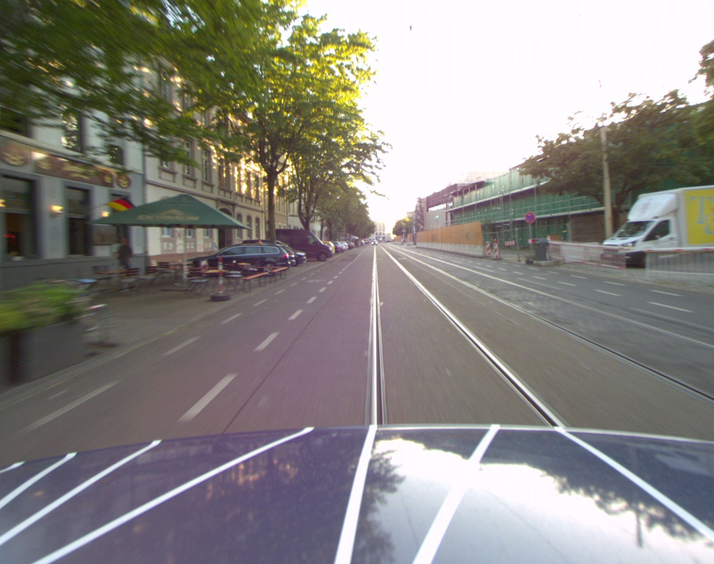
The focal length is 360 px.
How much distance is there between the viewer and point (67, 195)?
42.4 feet

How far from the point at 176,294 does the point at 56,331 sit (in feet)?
24.6

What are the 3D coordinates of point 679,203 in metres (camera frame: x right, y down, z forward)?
(13.65, -3.33, 14.37)

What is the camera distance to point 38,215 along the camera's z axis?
11675 millimetres

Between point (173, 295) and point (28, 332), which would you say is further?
point (173, 295)

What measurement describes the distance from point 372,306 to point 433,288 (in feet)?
10.9

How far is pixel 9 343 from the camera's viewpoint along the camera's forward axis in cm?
411

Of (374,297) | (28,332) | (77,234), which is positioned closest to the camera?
(28,332)

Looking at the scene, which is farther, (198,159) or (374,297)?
(198,159)

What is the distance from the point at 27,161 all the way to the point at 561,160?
22.9 meters

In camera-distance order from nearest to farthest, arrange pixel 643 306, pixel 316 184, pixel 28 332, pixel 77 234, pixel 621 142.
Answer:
1. pixel 28 332
2. pixel 643 306
3. pixel 77 234
4. pixel 621 142
5. pixel 316 184

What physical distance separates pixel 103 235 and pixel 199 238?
25.8 ft

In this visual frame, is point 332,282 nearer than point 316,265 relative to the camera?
Yes

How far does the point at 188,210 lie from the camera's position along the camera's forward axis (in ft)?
37.7

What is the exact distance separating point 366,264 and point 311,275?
250 inches

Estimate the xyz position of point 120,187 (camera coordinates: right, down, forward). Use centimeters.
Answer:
(-981, -399, 1518)

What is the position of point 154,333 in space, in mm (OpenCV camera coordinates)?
(-3930, 971, 7367)

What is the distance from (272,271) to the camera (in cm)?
1679

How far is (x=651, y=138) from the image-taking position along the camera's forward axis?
16.3 meters

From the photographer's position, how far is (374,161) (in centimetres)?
2941

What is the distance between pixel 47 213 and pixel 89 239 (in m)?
1.95

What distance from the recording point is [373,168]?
27.4 metres

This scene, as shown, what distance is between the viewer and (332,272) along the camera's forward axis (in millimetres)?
19389
